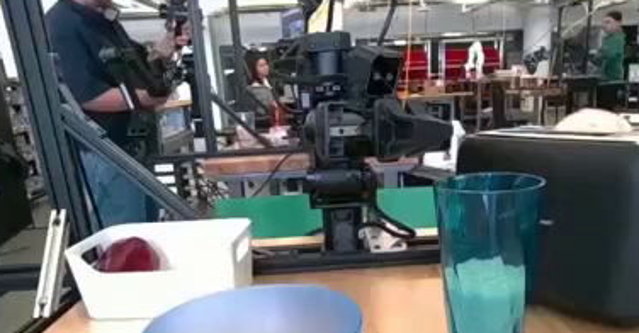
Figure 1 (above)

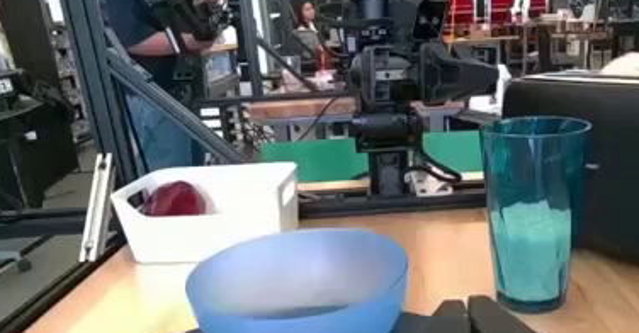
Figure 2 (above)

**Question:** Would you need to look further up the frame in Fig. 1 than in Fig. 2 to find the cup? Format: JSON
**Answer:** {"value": "no"}

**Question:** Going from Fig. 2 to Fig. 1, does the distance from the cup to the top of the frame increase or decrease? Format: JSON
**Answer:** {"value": "increase"}

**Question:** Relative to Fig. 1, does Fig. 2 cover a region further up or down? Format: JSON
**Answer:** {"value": "down"}

